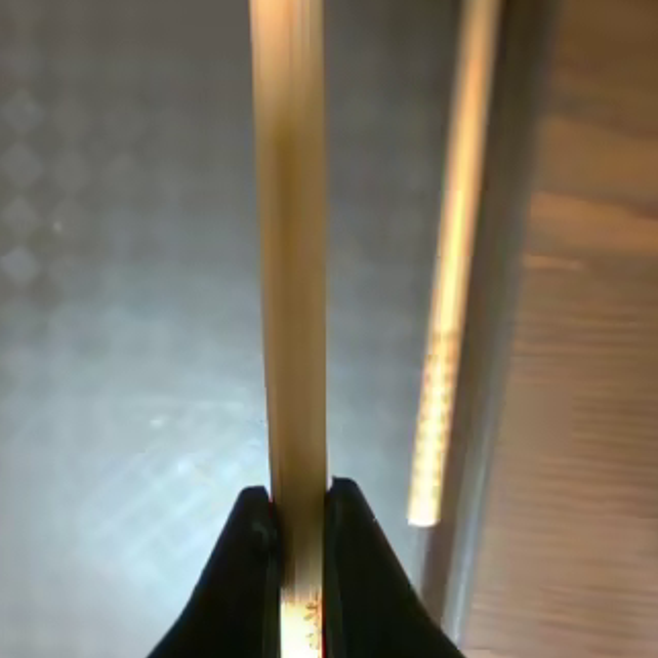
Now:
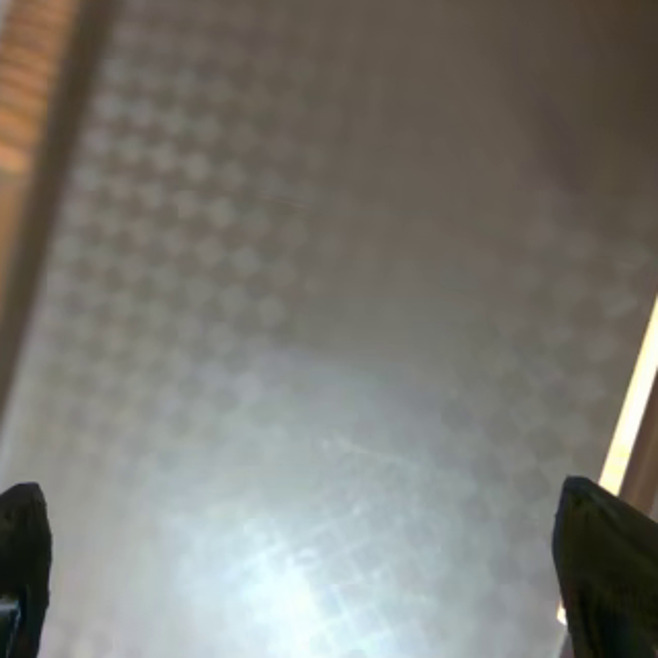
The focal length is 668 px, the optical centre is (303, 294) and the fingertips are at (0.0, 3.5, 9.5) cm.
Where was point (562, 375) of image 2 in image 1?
[365, 268]
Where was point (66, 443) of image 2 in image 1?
out of view
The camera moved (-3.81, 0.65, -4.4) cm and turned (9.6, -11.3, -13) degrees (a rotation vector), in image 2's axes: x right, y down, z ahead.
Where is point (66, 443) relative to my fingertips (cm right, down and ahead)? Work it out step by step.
In image 1: out of view, so can't triangulate
Estimated depth: about 32.7 cm
Right of the camera = (x - centre x) * depth / focal length = (66 - 303) * 32.7 / 668 = -11.6 cm
Down from the camera = (y - centre y) * depth / focal length = (443 - 294) * 32.7 / 668 = 7.3 cm
Offset = (right, down, depth) - fingertips = (-11.6, 7.3, 32.7) - (0.0, 3.5, 9.5) = (-11.6, 3.8, 23.2) cm
Would the fingertips close on that exact spot? no
